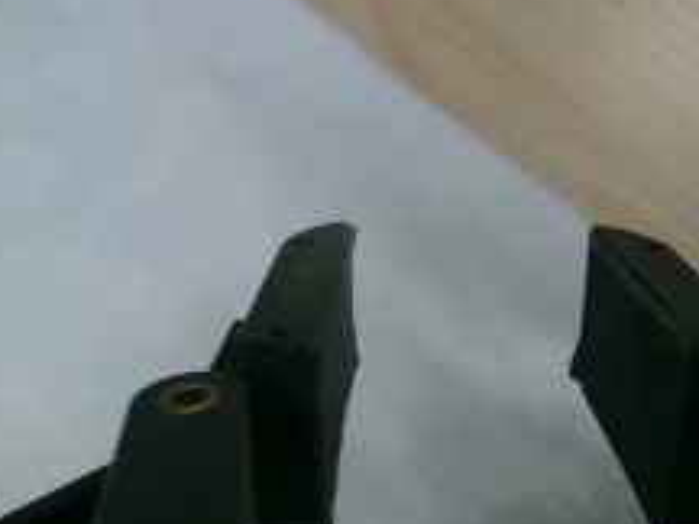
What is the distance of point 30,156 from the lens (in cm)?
15.3

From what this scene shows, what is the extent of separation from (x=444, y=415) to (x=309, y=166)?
0.203ft

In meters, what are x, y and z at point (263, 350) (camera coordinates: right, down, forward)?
(-0.009, 0.009, 0.074)

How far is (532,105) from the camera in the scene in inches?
6.94

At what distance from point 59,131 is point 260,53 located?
0.049 m

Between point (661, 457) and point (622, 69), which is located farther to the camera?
point (622, 69)

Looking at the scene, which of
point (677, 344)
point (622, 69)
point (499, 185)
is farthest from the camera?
point (622, 69)

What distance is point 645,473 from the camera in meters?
0.080

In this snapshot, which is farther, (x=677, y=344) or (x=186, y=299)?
(x=186, y=299)

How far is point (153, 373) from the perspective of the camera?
0.137 metres

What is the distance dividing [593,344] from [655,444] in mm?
20

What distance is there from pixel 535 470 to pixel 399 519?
2.9 cm

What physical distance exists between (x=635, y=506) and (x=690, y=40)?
132 mm

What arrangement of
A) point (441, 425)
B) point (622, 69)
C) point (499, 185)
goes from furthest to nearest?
point (622, 69), point (499, 185), point (441, 425)

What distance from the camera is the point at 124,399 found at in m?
0.135

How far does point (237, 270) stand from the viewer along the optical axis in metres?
0.147

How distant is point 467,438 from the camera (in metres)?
0.137

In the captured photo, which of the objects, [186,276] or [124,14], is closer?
[186,276]

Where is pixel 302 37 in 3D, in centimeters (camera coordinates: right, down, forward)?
(-1.1, -5.6, 17.4)

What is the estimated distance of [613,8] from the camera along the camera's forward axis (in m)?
0.195

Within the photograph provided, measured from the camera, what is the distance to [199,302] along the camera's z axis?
0.143 meters

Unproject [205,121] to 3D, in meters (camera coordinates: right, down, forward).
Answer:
(-0.032, -0.032, 0.161)

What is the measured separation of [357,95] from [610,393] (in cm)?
10.1
